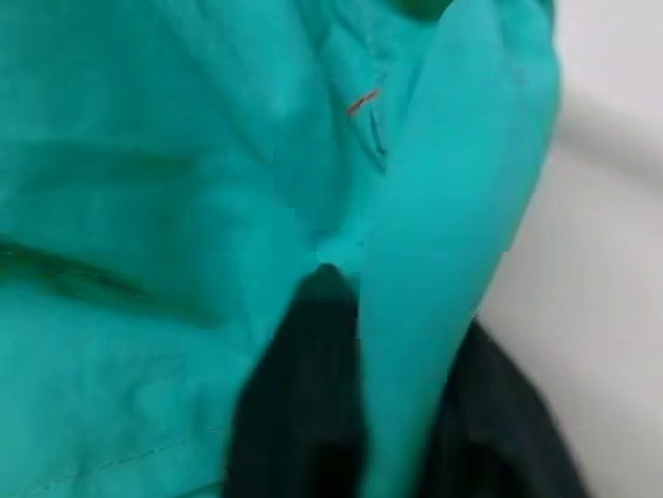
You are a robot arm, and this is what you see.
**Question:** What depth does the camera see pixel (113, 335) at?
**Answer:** 89 mm.

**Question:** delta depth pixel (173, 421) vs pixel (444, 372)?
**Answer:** 23 mm.

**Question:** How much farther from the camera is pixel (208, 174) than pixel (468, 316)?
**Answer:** 30 mm.

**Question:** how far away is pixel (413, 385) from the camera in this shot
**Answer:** 63 mm.

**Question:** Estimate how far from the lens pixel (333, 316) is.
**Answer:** 67 mm.

